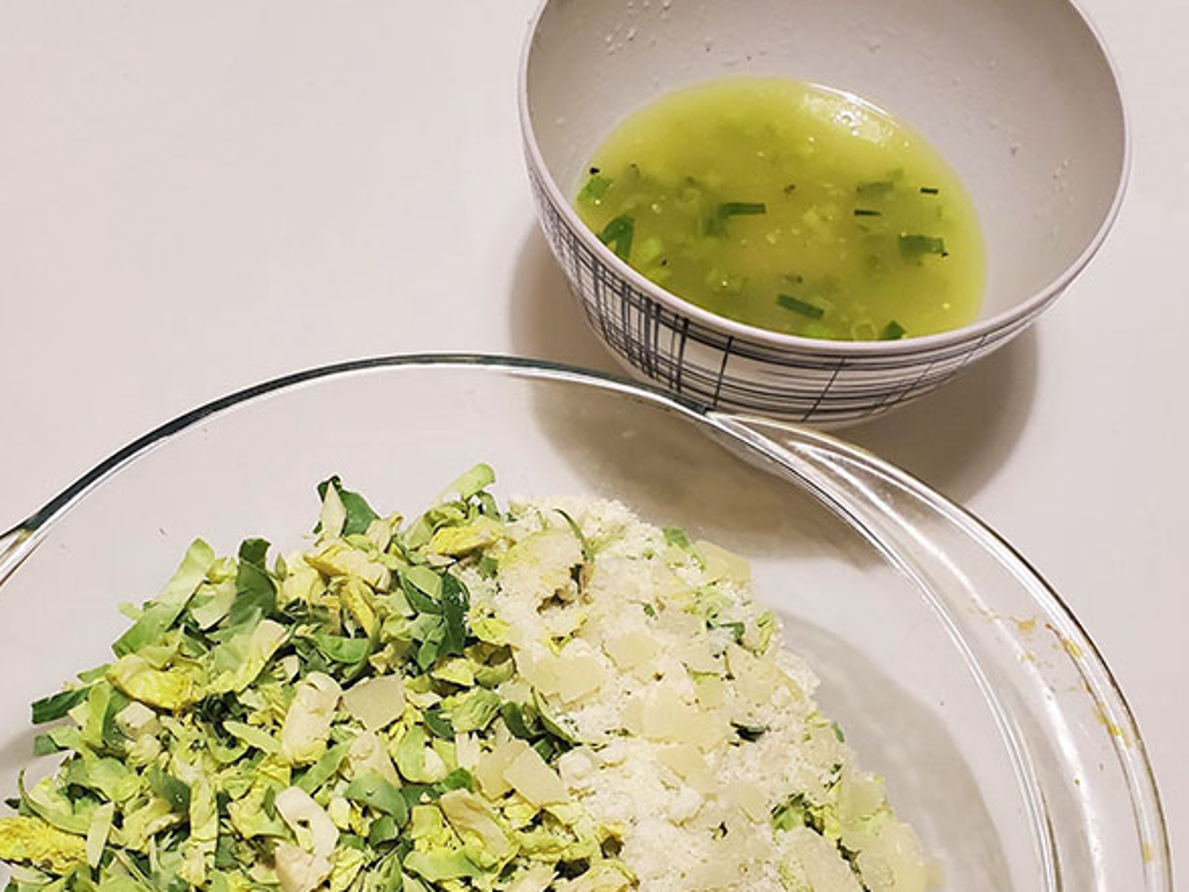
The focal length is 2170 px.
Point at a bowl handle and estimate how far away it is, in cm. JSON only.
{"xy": [1066, 805], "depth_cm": 48.2}
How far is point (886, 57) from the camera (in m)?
0.537
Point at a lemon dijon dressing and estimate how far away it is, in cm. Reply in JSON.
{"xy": [786, 209], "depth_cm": 52.2}
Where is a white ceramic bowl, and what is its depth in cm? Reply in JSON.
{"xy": [835, 33], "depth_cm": 53.8}
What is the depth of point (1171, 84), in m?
0.583
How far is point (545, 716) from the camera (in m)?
0.450
